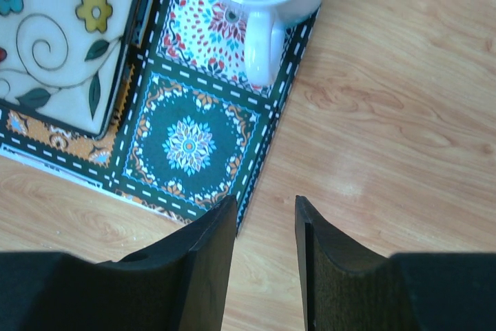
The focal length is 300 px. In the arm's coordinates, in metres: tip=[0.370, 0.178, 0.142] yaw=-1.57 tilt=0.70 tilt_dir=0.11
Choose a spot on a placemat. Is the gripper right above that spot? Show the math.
Placemat: pixel (177, 156)
Where the gripper would land: (283, 162)
Gap right in the image: about -0.097 m
Gap up in the image: about 0.004 m
Image right, in the arm's axes = (cos(yaw), sin(yaw)) = (cos(-1.57), sin(-1.57)) = (0.001, -1.000)
Image up, in the arm's axes = (-sin(yaw), cos(yaw)) = (1.000, 0.001)
Move = gap right * image right + gap up * image up = -0.097 * (0.001, -1.000) + 0.004 * (1.000, 0.001) = (0.004, 0.097) m
Target = tip + move = (0.370, 0.178) + (0.004, 0.097) = (0.374, 0.275) m
Length of the move = sqrt(0.004^2 + 0.097^2) = 0.097 m
Lined up (within 0.02 m)? 0.097 >= 0.02, so no
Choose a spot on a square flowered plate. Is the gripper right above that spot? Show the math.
Square flowered plate: pixel (57, 47)
Where the gripper would land: (283, 162)
Gap right in the image: about -0.192 m
Gap up in the image: about 0.099 m
Image right, in the arm's axes = (cos(yaw), sin(yaw)) = (cos(-1.57), sin(-1.57)) = (0.001, -1.000)
Image up, in the arm's axes = (-sin(yaw), cos(yaw)) = (1.000, 0.001)
Move = gap right * image right + gap up * image up = -0.192 * (0.001, -1.000) + 0.099 * (1.000, 0.001) = (0.099, 0.192) m
Target = tip + move = (0.370, 0.178) + (0.099, 0.192) = (0.469, 0.370) m
Length of the move = sqrt(0.099^2 + 0.192^2) = 0.216 m
Lined up (within 0.02 m)? 0.216 >= 0.02, so no
